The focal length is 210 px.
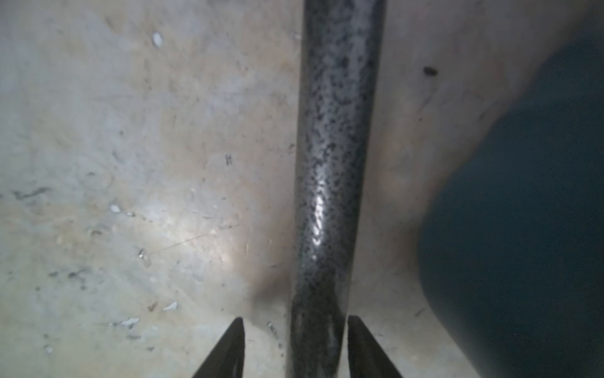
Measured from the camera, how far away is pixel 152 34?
0.253 feet

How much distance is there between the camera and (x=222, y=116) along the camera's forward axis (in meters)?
0.08

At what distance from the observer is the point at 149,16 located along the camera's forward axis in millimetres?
76

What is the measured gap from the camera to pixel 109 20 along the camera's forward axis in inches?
2.98

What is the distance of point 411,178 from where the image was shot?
0.09 meters

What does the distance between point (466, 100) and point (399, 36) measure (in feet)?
0.12

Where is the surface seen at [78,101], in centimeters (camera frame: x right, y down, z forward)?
(-8.5, -3.4, 8.1)

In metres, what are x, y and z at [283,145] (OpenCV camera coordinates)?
(-0.006, -0.020, 0.087)

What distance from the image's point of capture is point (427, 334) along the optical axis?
0.357 ft

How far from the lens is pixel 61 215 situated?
3.57 inches

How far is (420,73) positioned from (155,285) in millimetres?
142

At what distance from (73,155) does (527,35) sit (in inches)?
7.16

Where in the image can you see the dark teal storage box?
(523,229)

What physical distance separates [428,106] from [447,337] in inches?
4.22

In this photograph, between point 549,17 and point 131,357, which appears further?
point 131,357

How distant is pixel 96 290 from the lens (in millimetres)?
99

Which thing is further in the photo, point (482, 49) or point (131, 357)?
point (131, 357)
